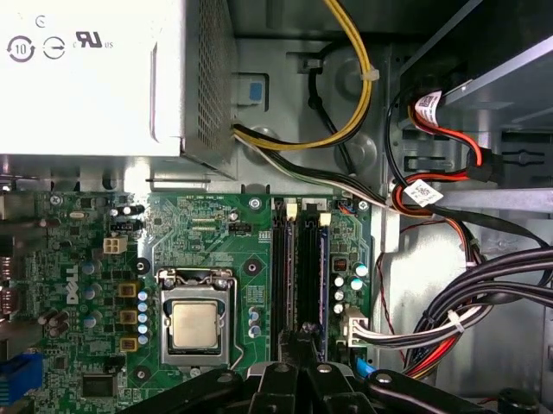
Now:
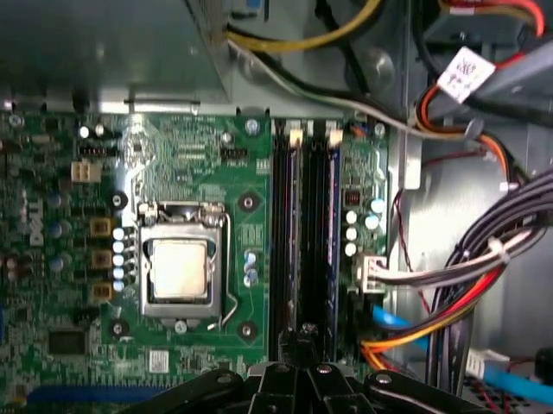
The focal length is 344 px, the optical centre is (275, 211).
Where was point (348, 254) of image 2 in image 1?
[337, 311]
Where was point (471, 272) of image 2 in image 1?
[434, 339]
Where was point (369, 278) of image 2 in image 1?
[353, 335]
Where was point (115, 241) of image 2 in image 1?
[139, 301]
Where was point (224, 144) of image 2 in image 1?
[231, 221]
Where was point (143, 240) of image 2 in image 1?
[163, 300]
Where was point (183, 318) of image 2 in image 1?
[197, 366]
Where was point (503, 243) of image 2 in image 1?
[459, 316]
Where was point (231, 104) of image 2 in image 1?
[236, 181]
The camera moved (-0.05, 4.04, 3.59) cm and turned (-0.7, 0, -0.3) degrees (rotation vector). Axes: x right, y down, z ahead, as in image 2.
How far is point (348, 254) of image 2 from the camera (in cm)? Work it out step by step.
In image 1: (337, 311)
Lens distortion: small
Without the rotation = (337, 311) rotated by (0.7, 0, 0.3) degrees = (336, 307)
Disparity in y = 307 − 254 = 53 px
Pixels from centre = 307 − 211 = 96 px
Depth = (focal length × move down − pixels from centre × move ahead) / disparity = (344 × 4.04 − 96 × 3.59) / 53 = (1389.76 − 344.64) / 53 = 1045.12 / 53 = 19.7 cm
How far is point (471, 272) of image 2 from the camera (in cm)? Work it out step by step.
In image 1: (434, 339)
Lens distortion: small
Without the rotation = (434, 339) rotated by (0.7, 0, 0.3) degrees = (433, 335)
Disparity in y = 335 − 272 = 63 px
Pixels from centre = 335 − 211 = 124 px
Depth = (focal length × move down − pixels from centre × move ahead) / disparity = (344 × 4.04 − 124 × 3.59) / 63 = (1389.76 − 445.16) / 63 = 944.6 / 63 = 15.0 cm
